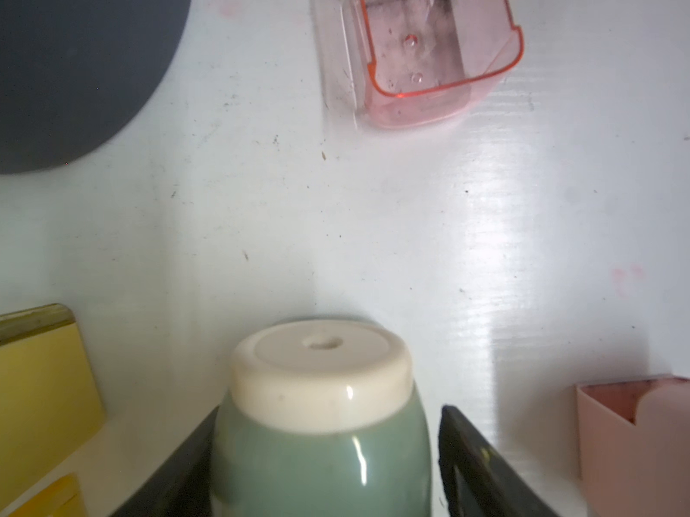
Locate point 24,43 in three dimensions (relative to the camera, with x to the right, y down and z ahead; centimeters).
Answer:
(-9.0, -5.6, 7.8)

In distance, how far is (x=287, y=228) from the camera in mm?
133

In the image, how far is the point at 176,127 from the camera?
0.131 meters

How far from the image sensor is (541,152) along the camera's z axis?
0.133m

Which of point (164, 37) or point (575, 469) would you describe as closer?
point (164, 37)

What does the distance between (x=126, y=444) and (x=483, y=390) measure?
173mm

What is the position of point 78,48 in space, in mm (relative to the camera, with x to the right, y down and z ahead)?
(-86, -63, 90)

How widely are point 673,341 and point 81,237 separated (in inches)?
11.04

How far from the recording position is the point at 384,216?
133 mm

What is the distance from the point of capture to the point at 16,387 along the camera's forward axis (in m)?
0.105

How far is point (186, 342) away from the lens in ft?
0.444

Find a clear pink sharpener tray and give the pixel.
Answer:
[418, 67]

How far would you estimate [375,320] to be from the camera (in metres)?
0.135

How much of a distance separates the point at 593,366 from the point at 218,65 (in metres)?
0.217

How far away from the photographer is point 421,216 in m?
0.133

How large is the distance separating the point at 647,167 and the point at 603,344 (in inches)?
3.07
